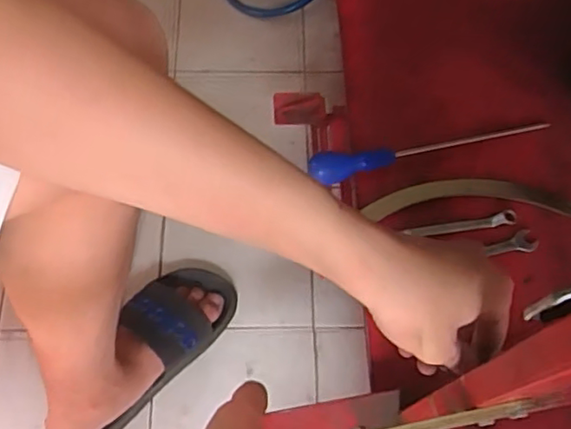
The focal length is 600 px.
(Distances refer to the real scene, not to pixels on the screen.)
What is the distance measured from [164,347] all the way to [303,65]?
468mm

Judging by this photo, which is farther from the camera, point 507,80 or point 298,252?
point 507,80

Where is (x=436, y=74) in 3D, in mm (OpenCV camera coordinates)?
(175, -163, 692)

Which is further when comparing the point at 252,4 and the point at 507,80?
the point at 252,4

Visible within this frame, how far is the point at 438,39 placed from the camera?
2.294 feet

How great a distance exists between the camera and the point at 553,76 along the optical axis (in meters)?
0.655

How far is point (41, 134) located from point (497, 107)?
1.768 ft

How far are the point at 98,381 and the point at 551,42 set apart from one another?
608 mm

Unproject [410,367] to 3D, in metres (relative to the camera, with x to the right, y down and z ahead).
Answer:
(0.117, 0.144, 0.561)

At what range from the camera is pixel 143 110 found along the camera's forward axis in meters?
0.276

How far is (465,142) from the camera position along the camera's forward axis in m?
0.644

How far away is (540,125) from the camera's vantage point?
65.5 cm

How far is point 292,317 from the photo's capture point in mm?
754

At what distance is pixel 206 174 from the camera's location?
11.39 inches

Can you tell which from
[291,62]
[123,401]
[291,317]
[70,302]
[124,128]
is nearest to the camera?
[124,128]

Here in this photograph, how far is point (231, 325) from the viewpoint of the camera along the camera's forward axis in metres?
0.751

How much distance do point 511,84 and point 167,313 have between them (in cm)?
47.6

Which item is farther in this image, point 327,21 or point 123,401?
point 327,21

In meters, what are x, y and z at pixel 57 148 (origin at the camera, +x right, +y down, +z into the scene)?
(-0.106, -0.031, 0.278)

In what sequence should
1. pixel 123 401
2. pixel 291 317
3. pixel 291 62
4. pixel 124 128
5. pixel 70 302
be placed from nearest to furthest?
pixel 124 128
pixel 70 302
pixel 123 401
pixel 291 317
pixel 291 62

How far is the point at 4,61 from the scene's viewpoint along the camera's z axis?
0.254 m

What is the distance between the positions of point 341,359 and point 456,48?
1.309ft

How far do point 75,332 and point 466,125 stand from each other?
0.474 m
